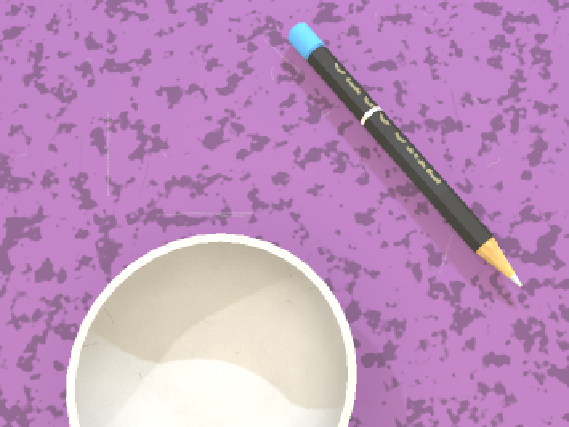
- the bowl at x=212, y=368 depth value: 28.2 centimetres.
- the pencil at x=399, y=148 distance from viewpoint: 29.1 centimetres.
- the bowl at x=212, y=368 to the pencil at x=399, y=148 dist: 11.0 centimetres.
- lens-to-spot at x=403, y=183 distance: 29.7 centimetres.
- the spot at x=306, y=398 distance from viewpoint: 27.2 centimetres.
